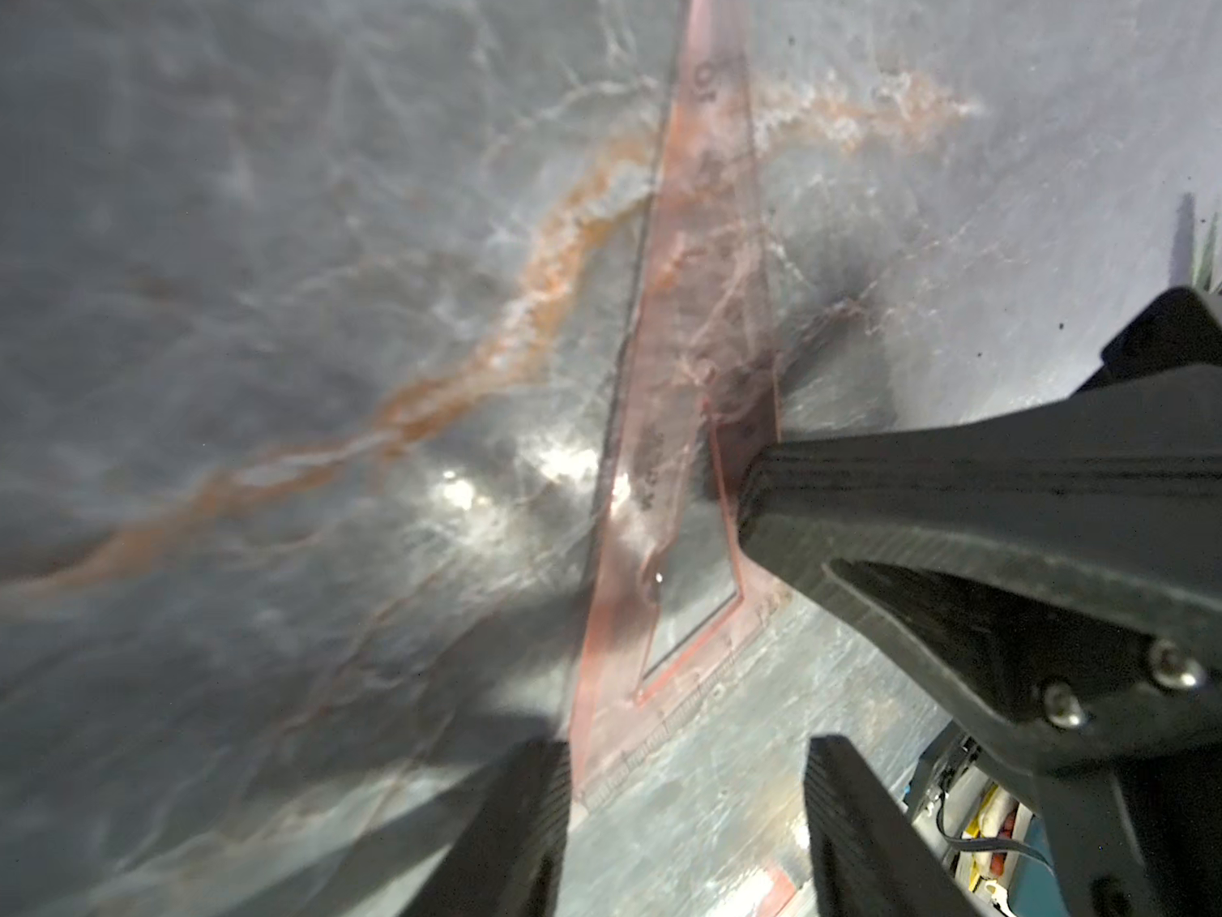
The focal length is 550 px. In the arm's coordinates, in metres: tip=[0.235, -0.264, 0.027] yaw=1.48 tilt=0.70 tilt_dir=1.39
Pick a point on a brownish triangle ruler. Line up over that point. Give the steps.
Brownish triangle ruler: at (699, 314)
Going straight down, the gripper lands at: (623, 702)
Offset right in the image: about 0.017 m
Offset up in the image: about 0.068 m
Image right, in the arm's axes = (cos(yaw), sin(yaw)) = (cos(1.48), sin(1.48)) = (0.091, 0.996)
Image up, in the arm's axes = (-sin(yaw), cos(yaw)) = (-0.996, 0.091)
Move = offset right * image right + offset up * image up = 0.017 * (0.091, 0.996) + 0.068 * (-0.996, 0.091) = (-0.066, 0.023) m
Goal = tip + move = (0.235, -0.264) + (-0.066, 0.023) = (0.169, -0.241) m
Distance to move = sqrt((-0.066)^2 + 0.023^2) = 0.070 m
Lined up before the move (within 0.02 m)? 0.070 >= 0.02, so no
